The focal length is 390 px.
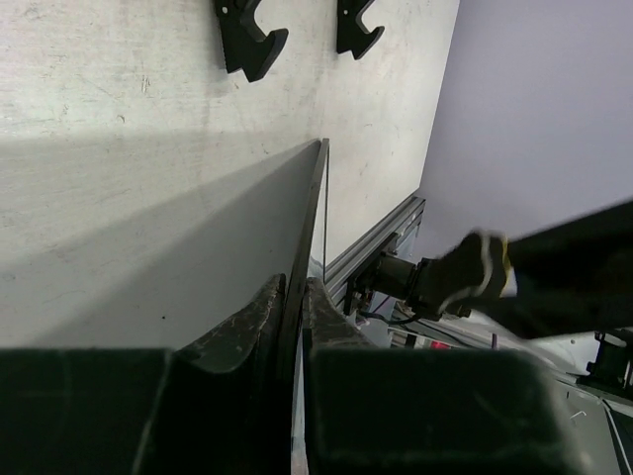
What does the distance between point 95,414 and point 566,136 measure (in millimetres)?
829

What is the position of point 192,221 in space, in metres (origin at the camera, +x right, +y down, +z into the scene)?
(-0.070, -0.012, 0.234)

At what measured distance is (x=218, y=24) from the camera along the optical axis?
205 millimetres

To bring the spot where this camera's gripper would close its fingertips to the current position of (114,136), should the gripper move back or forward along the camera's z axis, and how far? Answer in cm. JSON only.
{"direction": "forward", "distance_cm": 2.3}

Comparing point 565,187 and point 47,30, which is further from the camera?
point 565,187

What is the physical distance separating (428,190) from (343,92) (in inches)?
20.71

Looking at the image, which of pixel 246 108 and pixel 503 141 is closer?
pixel 246 108

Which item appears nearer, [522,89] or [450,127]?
[522,89]

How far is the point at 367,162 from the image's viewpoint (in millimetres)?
474

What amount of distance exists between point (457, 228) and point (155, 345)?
738mm

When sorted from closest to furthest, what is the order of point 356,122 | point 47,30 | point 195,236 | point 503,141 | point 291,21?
point 47,30
point 195,236
point 291,21
point 356,122
point 503,141

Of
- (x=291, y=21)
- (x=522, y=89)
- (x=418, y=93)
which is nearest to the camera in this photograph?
(x=291, y=21)

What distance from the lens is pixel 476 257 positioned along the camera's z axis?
25.7 centimetres

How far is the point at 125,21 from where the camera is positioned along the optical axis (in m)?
0.161

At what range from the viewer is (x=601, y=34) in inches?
24.13

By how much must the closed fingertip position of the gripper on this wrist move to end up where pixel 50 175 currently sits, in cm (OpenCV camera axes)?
(-9.8, -4.3, 0.4)

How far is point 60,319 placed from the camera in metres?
0.175

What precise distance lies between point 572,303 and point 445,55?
560mm

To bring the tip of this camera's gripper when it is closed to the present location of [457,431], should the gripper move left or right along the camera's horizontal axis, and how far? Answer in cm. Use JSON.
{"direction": "right", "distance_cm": 1.7}

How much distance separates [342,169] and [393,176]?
204 millimetres

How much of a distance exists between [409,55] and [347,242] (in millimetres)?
255

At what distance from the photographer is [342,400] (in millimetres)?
32

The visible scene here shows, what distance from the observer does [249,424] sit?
0.208 feet

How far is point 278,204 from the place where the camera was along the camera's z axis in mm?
316

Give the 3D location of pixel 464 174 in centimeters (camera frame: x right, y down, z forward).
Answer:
(31.6, -13.5, 78.7)

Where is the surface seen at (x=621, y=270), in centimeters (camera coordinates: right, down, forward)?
(20.1, 1.9, 24.6)

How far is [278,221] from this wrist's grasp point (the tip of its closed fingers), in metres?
0.179
